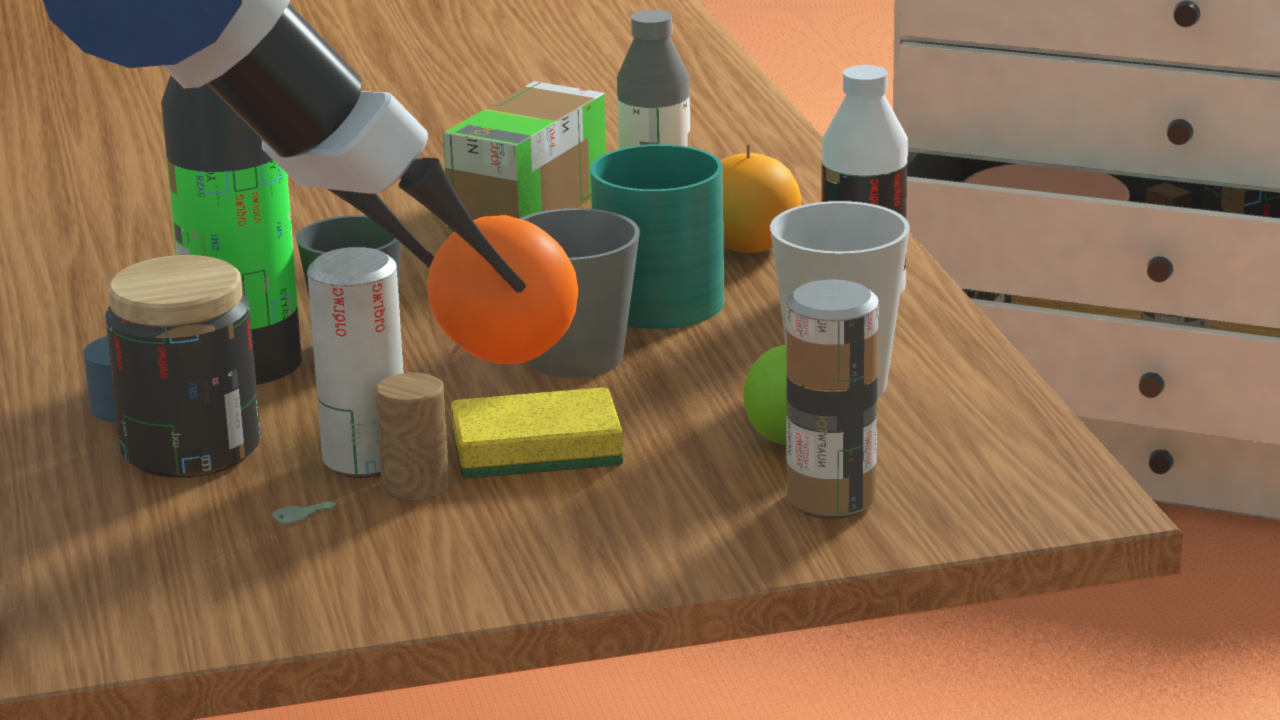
What's nearer the camera in this picture, the box @ (527, 151) or the cylinder @ (412, 436)?
Answer: cylinder
How far away from the viewer does the can @ (353, 352) sit? Report lengths in feet.
Answer: 5.6
The mug @ (668, 229) is how far from the camera? Report lengths in feet.
Answer: 6.3
As seen in the photo, which lies farther from the camera: the spot at pixel (15, 68) or the spot at pixel (234, 443)?
Answer: spot at pixel (15, 68)
is the spot at pixel (831, 271) further away than 3.4ft from cam
(Y/N)
Answer: Y
